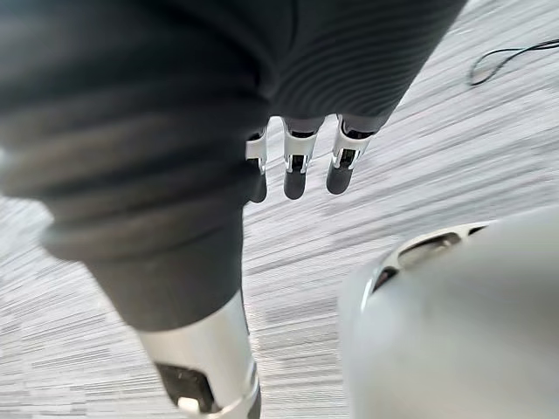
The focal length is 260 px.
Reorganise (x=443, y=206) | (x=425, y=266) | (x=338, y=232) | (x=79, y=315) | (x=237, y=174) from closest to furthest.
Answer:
(x=237, y=174)
(x=425, y=266)
(x=443, y=206)
(x=338, y=232)
(x=79, y=315)

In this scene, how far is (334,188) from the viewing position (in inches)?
7.58

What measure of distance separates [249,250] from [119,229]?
0.644 metres

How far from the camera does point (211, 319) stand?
63 millimetres

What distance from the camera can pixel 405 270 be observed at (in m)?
0.216

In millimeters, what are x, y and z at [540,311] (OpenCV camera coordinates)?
(163, 56, 158)

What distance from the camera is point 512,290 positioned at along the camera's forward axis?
0.157 m

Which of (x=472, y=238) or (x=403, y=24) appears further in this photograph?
(x=472, y=238)

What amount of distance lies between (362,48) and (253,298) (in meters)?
0.650

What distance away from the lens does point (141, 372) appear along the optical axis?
81.2 cm

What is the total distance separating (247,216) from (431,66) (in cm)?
52.4

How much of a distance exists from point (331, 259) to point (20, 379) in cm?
153.2

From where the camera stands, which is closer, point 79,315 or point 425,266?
point 425,266

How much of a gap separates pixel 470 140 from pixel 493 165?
0.060 metres

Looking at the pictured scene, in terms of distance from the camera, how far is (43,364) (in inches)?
42.37

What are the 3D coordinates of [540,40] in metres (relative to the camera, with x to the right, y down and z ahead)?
(0.483, -0.326, 0.458)

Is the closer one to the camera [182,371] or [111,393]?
[182,371]

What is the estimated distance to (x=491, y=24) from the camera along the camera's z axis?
49.8 centimetres

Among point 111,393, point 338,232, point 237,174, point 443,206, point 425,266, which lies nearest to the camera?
point 237,174

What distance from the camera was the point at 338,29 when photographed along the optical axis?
2.39 inches

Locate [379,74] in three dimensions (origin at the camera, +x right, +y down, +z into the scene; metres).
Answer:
(0.031, -0.042, 0.076)

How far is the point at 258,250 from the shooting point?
26.58 inches

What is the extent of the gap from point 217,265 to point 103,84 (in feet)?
0.131
